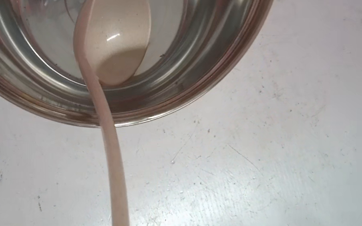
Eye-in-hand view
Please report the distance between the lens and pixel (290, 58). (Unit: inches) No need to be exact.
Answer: about 14in
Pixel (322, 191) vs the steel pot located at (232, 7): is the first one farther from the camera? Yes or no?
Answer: yes
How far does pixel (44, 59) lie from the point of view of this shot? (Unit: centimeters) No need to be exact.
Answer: about 28cm
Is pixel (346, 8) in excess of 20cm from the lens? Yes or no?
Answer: yes
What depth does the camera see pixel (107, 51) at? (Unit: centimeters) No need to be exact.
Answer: about 24cm
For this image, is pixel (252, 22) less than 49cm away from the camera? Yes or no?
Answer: yes
